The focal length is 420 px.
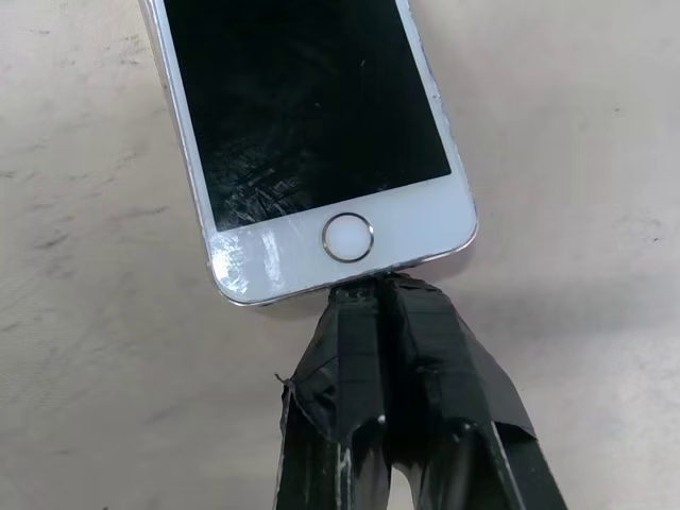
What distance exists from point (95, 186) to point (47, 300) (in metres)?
0.028

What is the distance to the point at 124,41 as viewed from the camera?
0.100 metres

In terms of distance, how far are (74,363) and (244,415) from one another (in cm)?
4.0

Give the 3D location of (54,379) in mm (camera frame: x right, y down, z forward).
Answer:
(-63, 28, 94)

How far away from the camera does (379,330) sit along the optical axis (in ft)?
0.259

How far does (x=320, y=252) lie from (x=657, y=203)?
0.286 ft

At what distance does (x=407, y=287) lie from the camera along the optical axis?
0.088 meters

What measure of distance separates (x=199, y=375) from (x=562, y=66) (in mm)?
118

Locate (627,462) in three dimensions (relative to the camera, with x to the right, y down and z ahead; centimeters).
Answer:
(7.1, 5.0, 10.0)

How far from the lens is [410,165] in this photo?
0.300 ft

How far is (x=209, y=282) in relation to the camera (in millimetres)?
97

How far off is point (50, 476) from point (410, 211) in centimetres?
9.9

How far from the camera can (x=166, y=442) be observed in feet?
0.306

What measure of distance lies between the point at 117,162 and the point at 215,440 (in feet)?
0.224

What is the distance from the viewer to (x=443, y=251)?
0.298 feet

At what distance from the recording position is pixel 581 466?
100mm

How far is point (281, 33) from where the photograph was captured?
3.65 inches

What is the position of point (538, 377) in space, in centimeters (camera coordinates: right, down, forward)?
(4.9, 3.0, 10.1)
